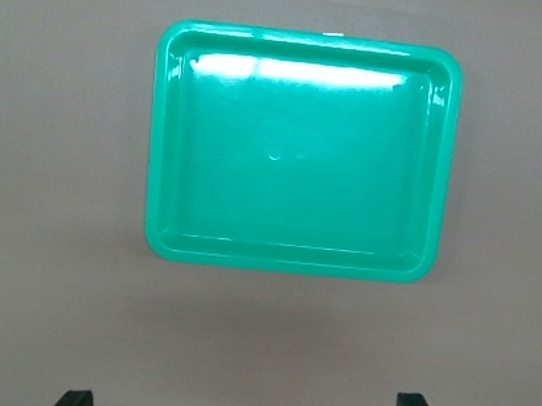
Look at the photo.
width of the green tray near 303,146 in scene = 0.329 metres.
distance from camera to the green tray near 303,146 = 0.594 metres.
